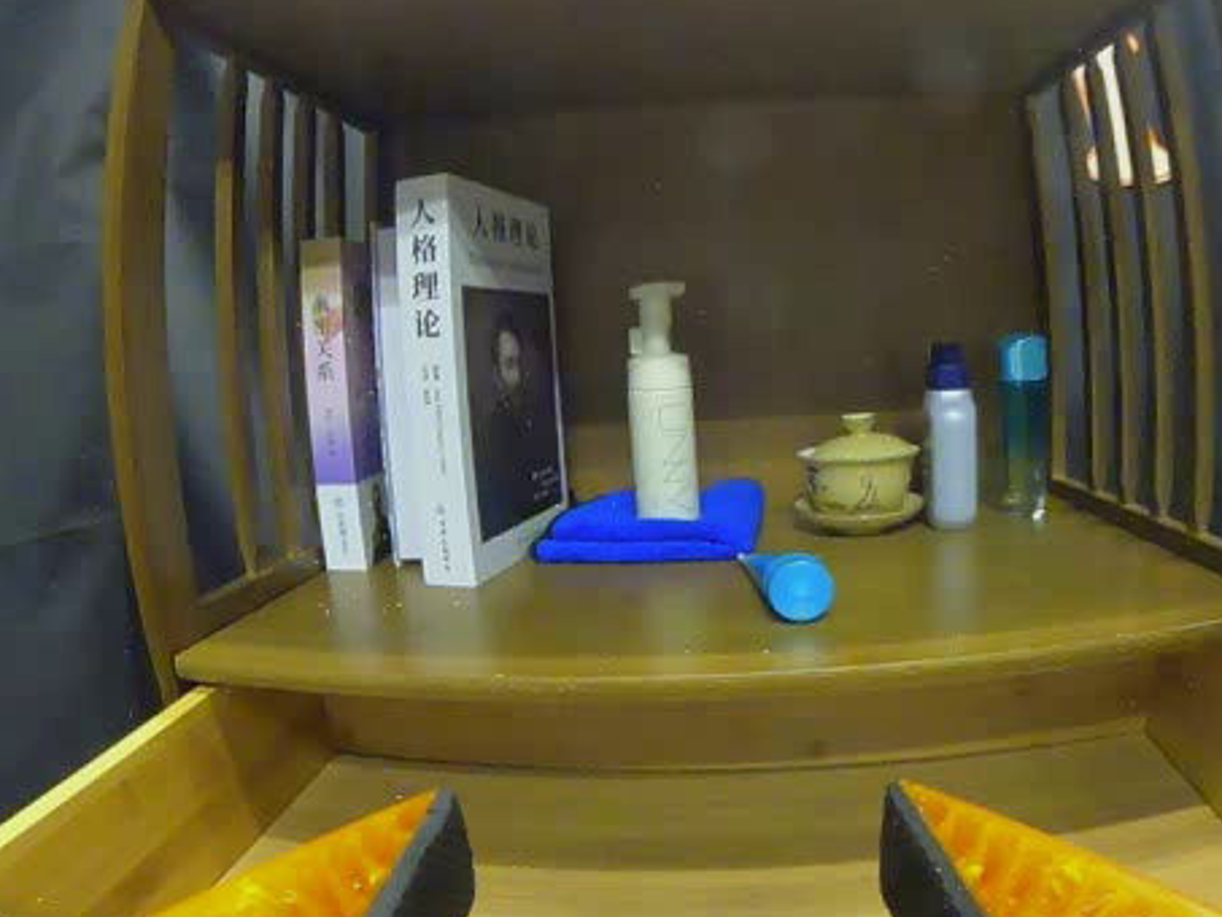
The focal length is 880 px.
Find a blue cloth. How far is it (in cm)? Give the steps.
Pixel: (600, 532)
Endpoints: (550, 527), (763, 517)
Apparent span = sqrt((763 - 550)^2 + (527 - 517)^2) = 213 px
Real span ≈ 13.8 cm
Distance from the camera = focal length * real span / apparent span = 880 * 13.8 / 213 = 57.0 cm
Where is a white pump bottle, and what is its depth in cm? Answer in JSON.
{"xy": [659, 370], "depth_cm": 58.9}
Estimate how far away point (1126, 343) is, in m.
0.507
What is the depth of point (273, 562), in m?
0.488
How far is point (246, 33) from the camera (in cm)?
41.0
